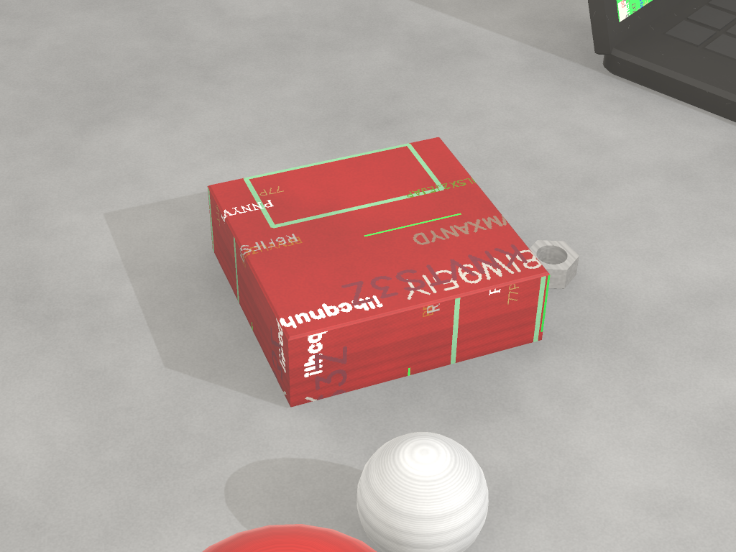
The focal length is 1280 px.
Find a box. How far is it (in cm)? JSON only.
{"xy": [374, 268], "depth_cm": 39.9}
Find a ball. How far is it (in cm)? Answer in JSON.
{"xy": [422, 495], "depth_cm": 32.4}
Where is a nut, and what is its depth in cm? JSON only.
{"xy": [556, 261], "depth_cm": 44.6}
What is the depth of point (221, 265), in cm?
44.2
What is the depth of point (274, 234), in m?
0.412
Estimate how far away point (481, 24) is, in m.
0.585
